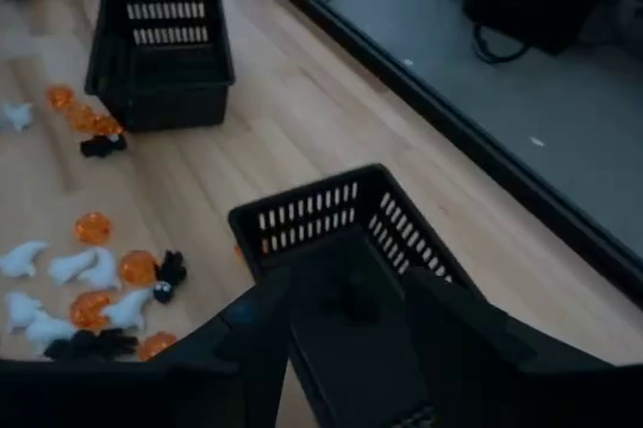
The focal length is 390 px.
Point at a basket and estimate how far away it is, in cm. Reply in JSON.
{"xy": [160, 71], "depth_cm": 38.1}
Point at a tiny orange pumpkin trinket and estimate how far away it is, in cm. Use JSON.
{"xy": [93, 224], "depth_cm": 27.8}
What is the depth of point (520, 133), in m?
1.731
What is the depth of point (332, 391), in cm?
22.7
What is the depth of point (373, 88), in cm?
40.6
